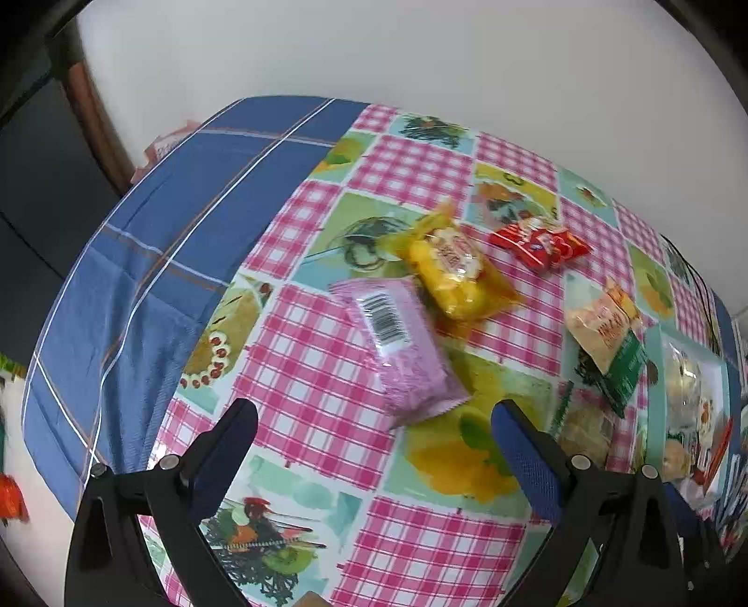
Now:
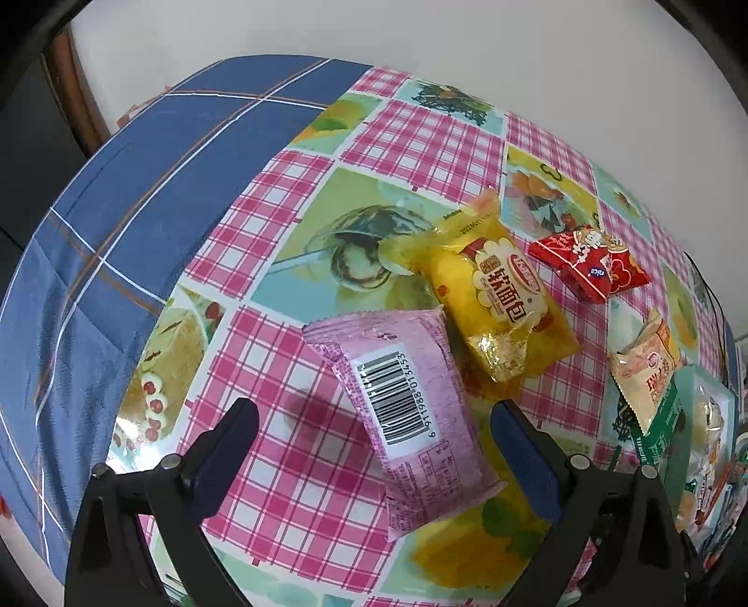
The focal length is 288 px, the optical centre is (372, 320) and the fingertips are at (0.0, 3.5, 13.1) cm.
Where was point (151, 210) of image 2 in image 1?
[208, 224]
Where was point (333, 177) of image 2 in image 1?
[342, 199]
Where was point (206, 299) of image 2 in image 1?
[260, 281]
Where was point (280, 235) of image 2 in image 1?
[309, 239]
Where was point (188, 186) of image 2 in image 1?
[236, 207]
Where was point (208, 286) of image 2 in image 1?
[260, 273]
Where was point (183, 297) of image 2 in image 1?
[242, 281]
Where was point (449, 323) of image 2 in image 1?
[421, 284]
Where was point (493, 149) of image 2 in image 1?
[464, 166]
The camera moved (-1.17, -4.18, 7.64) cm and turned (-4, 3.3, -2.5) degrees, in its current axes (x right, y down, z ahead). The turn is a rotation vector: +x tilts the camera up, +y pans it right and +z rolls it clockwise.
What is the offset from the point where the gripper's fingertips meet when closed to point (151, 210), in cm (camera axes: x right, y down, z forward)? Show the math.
Match in image 1: (208, 224)
Lens distortion: too large to triangulate
Estimated depth ≈ 16.3 cm
Right of the camera ≈ -17.3 cm
Down from the camera ≈ -8.6 cm
From the fingertips = (right, down, depth) - fingertips = (-17.3, -8.6, 16.3) - (0.0, 3.5, 13.1) = (-17.3, -12.1, 3.2) cm
Would closing now pinch that exact spot? no
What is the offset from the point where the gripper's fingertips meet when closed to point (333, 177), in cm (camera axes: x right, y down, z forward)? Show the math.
Match in image 1: (342, 199)
Lens distortion: small
Corrected for the turn = (342, 199) rotated by (4, -3.3, 2.5) degrees = (330, 172)
Disparity in y = 172 - 177 = -5 px, too small to triangulate
Estimated depth ≈ 18.6 cm
Right of the camera ≈ -2.8 cm
Down from the camera ≈ -10.2 cm
From the fingertips = (right, down, depth) - fingertips = (-2.8, -10.2, 18.6) - (0.0, 3.5, 13.1) = (-2.8, -13.7, 5.5) cm
Would closing now pinch that exact spot? no
